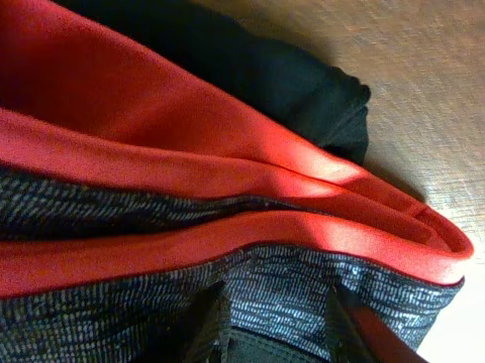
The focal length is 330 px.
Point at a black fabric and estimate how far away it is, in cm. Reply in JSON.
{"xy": [301, 91], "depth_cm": 10.3}
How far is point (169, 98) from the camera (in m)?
0.099
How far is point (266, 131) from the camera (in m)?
0.103
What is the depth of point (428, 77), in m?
0.107
